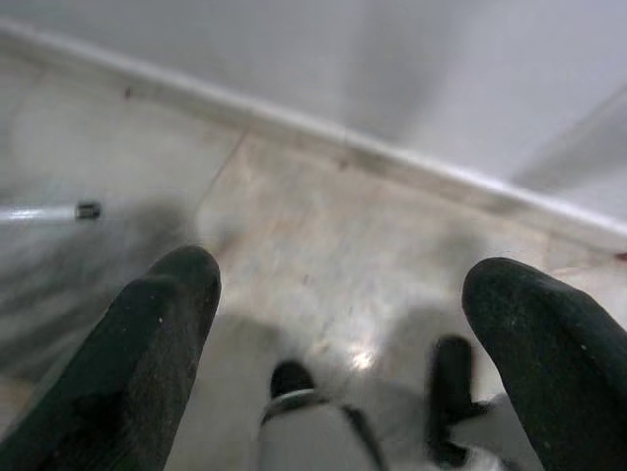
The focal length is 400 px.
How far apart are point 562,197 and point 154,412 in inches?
26.25

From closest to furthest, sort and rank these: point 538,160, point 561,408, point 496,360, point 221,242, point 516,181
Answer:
point 561,408
point 496,360
point 538,160
point 516,181
point 221,242

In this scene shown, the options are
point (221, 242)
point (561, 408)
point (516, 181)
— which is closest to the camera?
point (561, 408)

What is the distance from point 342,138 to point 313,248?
0.604ft

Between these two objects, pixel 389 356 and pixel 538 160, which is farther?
pixel 389 356

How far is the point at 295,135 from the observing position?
26.05 inches

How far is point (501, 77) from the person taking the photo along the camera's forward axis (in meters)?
0.394

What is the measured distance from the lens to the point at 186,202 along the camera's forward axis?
26.90 inches

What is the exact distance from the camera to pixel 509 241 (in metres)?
0.687

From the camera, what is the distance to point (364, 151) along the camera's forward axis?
0.638 metres

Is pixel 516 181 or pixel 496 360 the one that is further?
pixel 516 181

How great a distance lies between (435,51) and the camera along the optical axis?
1.280ft

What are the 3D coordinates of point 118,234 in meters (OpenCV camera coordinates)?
(-0.326, -0.002, 0.675)

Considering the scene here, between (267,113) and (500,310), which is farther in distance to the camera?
(267,113)

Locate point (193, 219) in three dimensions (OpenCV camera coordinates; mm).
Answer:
(-201, -27, 678)

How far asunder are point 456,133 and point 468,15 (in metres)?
0.198

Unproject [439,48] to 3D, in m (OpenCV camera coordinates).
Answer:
(0.120, -0.179, 0.384)

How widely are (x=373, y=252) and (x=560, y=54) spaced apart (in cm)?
39.8

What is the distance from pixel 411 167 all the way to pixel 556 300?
0.585 meters

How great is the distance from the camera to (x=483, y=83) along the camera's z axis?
0.411 metres

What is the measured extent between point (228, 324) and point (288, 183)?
0.835ft

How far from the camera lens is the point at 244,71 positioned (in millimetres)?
542

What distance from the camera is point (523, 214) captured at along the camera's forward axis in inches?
26.11
